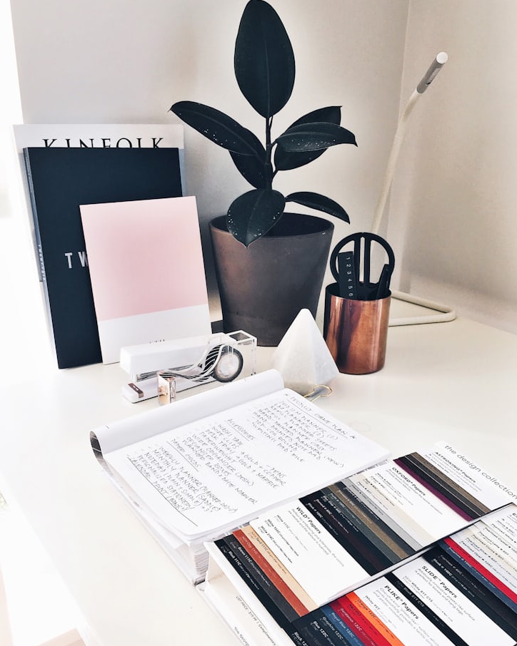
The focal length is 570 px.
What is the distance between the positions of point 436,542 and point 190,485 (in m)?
0.24

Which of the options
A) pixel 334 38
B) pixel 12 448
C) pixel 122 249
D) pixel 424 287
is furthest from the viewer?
pixel 424 287

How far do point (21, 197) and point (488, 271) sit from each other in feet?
2.97

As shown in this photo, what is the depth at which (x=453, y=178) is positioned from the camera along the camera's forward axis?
3.98 feet

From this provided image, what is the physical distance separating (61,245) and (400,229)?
32.0 inches

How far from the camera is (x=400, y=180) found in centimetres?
133

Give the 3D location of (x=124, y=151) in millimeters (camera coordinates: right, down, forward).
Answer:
(-214, -274, 902)

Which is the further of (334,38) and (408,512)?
(334,38)

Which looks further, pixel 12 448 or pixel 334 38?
pixel 334 38

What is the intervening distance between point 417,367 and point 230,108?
1.86 ft

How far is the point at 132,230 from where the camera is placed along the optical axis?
0.90 metres

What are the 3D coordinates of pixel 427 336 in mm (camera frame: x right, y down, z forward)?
(318, 25, 1068)

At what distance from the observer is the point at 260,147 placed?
3.00 feet

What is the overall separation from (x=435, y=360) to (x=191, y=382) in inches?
16.5

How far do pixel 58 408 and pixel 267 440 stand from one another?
313 mm

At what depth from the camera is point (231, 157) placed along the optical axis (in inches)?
40.8

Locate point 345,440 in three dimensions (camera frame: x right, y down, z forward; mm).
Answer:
(100, 135, 653)

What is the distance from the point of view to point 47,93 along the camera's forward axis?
2.78ft

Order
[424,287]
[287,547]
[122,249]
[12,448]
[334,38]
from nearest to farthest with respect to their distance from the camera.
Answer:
[287,547] < [12,448] < [122,249] < [334,38] < [424,287]

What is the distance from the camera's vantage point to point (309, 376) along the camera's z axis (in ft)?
2.65

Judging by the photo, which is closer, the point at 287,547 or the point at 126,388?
the point at 287,547

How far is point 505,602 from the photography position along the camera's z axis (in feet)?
1.41

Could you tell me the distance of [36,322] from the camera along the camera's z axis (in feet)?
3.21
